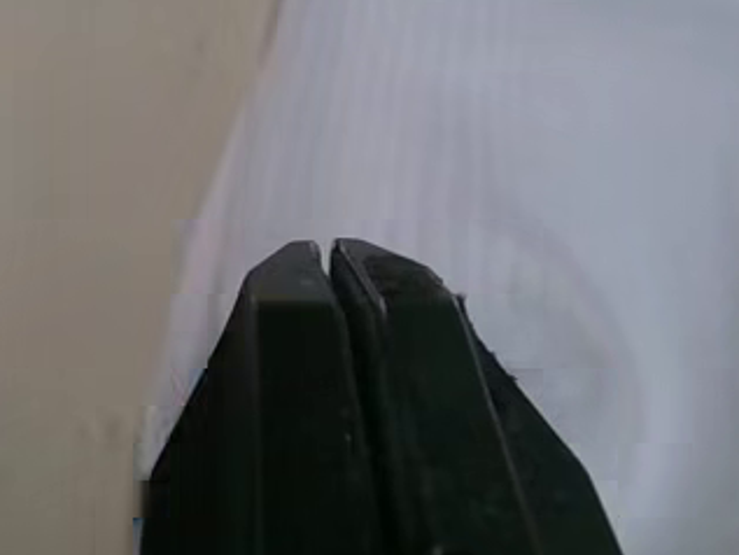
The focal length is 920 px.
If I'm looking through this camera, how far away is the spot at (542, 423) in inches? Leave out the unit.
2.8
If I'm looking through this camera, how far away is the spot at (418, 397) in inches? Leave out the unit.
2.6
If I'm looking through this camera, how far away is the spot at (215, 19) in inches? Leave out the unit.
6.8
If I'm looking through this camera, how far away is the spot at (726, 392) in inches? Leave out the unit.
5.2
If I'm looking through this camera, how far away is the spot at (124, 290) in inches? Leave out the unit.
5.6
